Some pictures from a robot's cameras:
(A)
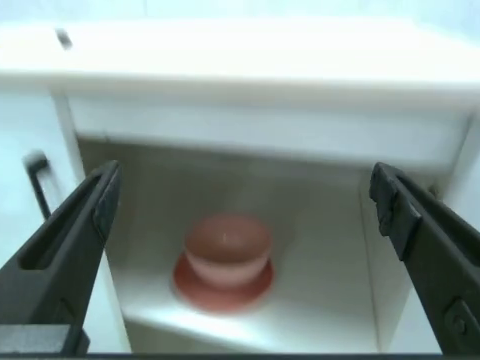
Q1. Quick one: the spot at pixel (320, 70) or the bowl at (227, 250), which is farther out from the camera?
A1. the bowl at (227, 250)

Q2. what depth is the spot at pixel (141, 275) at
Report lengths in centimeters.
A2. 54.3 centimeters

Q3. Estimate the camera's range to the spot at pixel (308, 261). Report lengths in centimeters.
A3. 56.1 centimeters

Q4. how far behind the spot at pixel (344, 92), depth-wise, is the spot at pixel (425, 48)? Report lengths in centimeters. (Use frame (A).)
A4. 13.6 centimeters

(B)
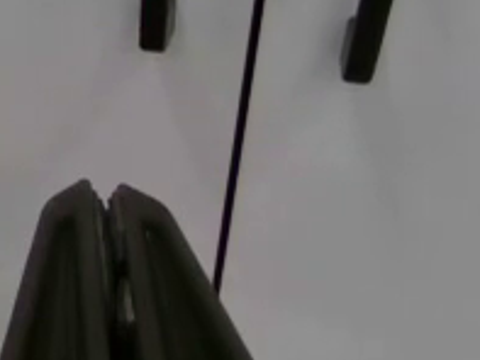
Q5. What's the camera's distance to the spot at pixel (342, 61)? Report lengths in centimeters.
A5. 29.7 centimeters

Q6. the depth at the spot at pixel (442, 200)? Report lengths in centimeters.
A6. 34.6 centimeters

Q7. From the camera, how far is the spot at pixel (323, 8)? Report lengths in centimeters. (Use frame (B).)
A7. 30.6 centimeters

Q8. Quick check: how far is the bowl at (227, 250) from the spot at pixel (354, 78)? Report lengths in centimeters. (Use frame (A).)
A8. 40.2 centimeters

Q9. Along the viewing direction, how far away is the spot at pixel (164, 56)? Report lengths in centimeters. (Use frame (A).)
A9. 32.7 centimeters

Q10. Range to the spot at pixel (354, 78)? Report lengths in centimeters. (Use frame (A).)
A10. 23.0 centimeters

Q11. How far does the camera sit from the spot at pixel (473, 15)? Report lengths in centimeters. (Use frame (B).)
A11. 30.2 centimeters

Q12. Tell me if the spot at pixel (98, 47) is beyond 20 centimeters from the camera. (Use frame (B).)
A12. yes

